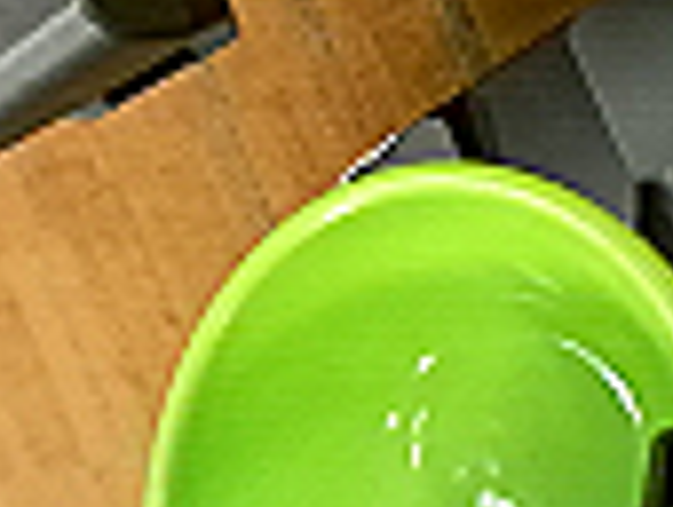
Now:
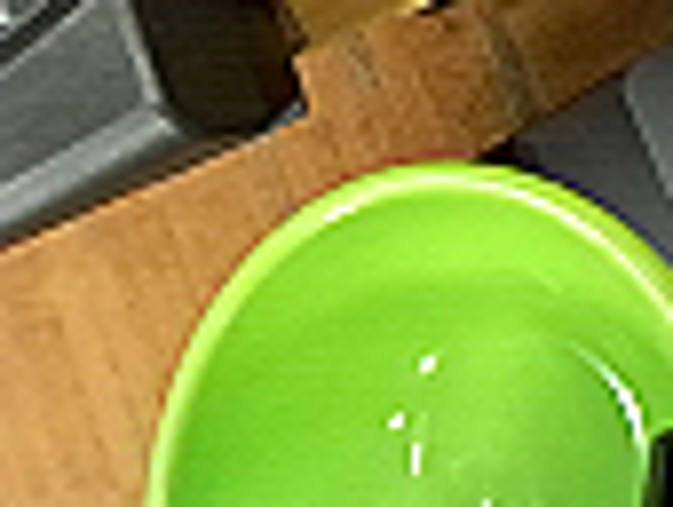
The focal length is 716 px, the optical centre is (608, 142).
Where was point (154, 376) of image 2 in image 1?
[116, 352]
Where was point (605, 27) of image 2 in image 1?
out of view
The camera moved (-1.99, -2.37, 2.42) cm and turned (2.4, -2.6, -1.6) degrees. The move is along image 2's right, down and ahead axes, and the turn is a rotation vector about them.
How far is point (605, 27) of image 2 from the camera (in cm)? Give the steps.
In image 1: out of view, so can't triangulate
Depth ≈ 99.6 cm
